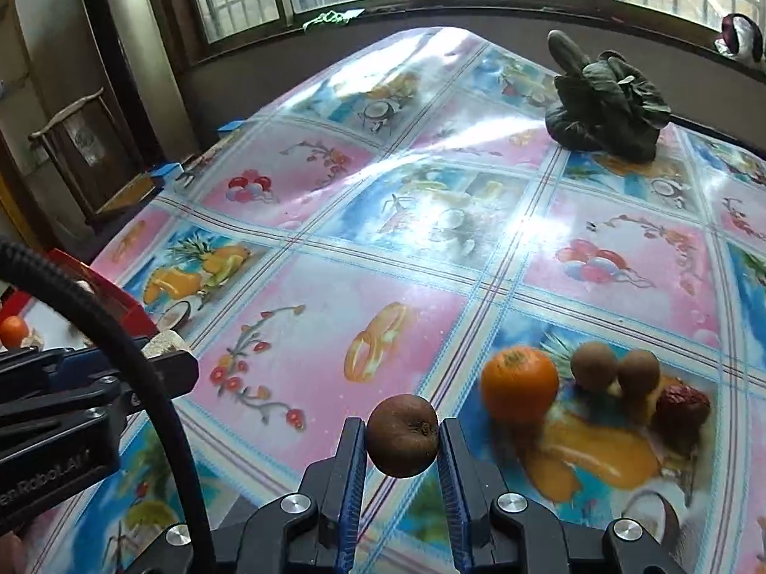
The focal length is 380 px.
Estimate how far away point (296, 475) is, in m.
0.15
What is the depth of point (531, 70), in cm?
40.6
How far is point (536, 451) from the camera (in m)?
0.15
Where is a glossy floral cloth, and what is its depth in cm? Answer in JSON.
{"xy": [396, 223], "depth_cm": 25.9}
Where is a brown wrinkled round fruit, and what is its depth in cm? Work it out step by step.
Pixel: (400, 435)
Endpoints: (401, 394), (401, 477)
Apparent size = 477 - 394 = 83 px
Physical size: about 2.5 cm
Depth = focal length * physical size / apparent size = 380 * 2.5 / 83 = 11.4 cm
